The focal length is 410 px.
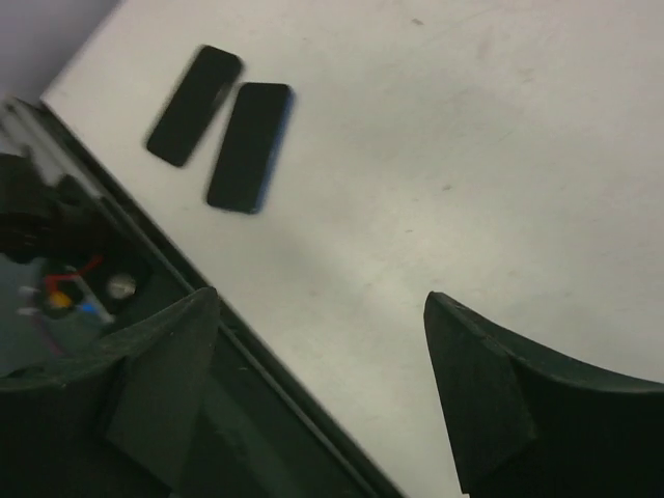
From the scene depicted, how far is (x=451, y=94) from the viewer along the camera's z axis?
38.9cm

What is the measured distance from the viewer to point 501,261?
342 mm

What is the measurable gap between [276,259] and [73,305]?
256mm

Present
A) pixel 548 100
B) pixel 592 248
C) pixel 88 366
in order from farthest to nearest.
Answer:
pixel 548 100 > pixel 592 248 > pixel 88 366

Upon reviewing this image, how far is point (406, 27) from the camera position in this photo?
421mm

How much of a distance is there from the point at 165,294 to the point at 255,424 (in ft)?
0.550

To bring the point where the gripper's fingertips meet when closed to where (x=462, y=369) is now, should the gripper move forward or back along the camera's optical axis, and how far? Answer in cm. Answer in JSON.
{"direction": "back", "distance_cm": 4.1}

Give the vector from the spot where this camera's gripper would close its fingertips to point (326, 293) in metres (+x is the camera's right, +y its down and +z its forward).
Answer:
(0.000, 0.024, 0.233)

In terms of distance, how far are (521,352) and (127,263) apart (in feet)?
1.480

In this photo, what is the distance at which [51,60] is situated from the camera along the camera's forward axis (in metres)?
0.592

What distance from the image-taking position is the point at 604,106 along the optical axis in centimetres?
34.5

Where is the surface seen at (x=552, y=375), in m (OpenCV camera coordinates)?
(0.040, 0.023, 0.073)

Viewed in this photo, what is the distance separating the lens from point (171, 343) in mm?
103

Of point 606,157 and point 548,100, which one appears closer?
point 606,157

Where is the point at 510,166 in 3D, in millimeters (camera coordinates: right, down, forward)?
(159, -71, 357)

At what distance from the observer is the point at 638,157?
32.8 cm

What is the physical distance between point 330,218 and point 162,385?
1.013 ft

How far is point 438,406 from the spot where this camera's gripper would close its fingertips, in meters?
0.231

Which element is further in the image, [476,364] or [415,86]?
[415,86]

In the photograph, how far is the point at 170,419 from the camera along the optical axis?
103mm

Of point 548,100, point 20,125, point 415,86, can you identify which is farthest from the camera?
point 20,125

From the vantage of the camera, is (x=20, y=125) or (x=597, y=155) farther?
(x=20, y=125)

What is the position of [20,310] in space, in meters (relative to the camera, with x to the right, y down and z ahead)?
(-0.379, 0.077, 0.494)

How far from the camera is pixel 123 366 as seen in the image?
0.260 ft

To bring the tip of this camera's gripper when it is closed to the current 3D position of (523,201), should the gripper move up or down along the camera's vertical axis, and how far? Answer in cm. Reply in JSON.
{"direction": "up", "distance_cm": 5.8}

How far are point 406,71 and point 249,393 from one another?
0.351 meters

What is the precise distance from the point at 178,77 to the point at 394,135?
0.949 ft
